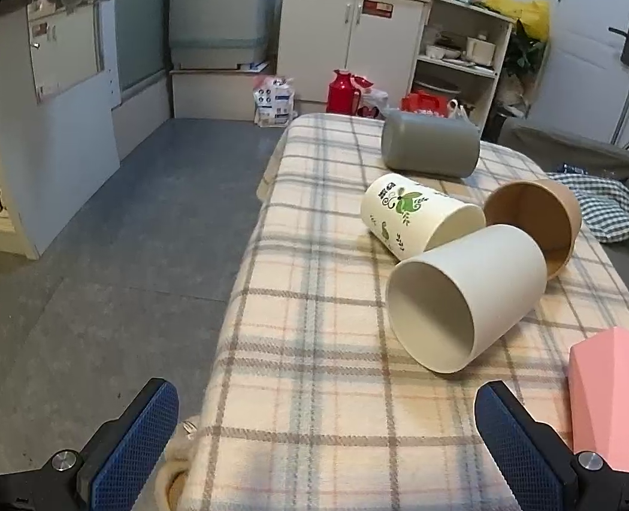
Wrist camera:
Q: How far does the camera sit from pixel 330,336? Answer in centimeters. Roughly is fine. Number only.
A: 23
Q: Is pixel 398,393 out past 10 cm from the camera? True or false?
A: true
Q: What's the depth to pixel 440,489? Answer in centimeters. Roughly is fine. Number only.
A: 16
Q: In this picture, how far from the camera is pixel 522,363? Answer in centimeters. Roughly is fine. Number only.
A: 22
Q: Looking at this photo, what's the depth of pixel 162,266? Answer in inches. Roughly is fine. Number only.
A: 39
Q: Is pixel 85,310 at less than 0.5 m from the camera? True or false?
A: false
